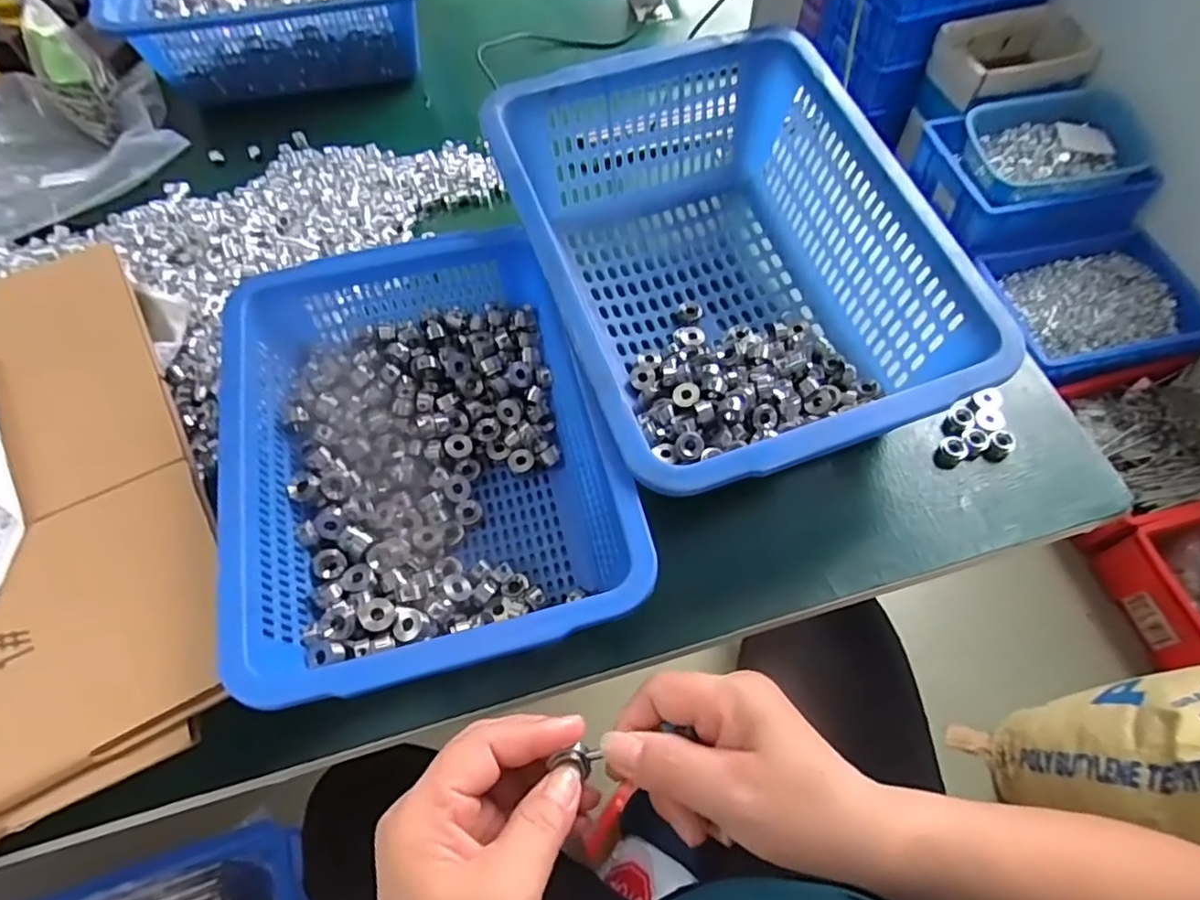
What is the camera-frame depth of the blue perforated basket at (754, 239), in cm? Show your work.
Opposite edges: (670, 46), (844, 449)
Physical size parallel to the image plane ≈ 33.6 cm
Apparent size = √((844 − 670)² + (449 − 46)²) = 439 px
Focal length ≈ 640 px
Depth = focal length × physical size ÷ apparent size = 640 × 33.6 ÷ 439 = 49.0 cm
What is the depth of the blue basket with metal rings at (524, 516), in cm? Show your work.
Opposite edges: (440, 234), (440, 674)
Physical size parallel to the image plane ≈ 29.8 cm
Apparent size = 674 − 234 = 440 px
Depth = focal length × physical size ÷ apparent size = 640 × 29.8 ÷ 440 = 43.3 cm
